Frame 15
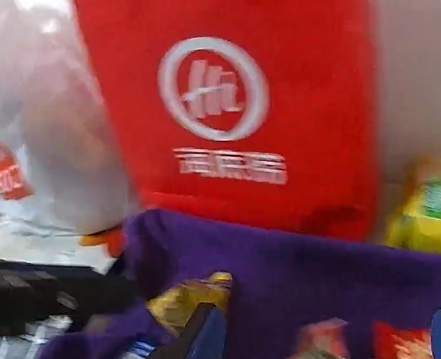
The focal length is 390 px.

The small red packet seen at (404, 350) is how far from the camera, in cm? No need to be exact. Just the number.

21

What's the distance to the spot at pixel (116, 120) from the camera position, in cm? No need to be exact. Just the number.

35

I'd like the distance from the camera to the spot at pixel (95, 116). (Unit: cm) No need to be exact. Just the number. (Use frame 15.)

39

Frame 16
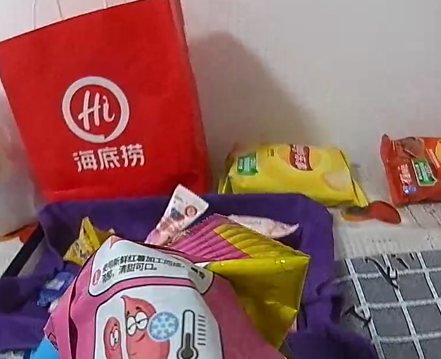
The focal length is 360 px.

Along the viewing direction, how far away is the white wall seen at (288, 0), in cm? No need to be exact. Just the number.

46

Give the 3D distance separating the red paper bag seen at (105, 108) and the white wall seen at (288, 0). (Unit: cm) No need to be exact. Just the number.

29

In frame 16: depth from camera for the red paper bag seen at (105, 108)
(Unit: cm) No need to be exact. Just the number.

40

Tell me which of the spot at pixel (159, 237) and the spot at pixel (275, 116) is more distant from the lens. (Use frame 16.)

spot at pixel (275, 116)

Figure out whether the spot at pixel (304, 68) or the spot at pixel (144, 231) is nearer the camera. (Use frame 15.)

spot at pixel (304, 68)

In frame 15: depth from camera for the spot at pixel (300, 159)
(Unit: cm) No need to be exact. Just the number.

28

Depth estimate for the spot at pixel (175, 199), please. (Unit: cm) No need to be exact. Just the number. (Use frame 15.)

38

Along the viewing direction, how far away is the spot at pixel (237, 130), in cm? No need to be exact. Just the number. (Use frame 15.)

30

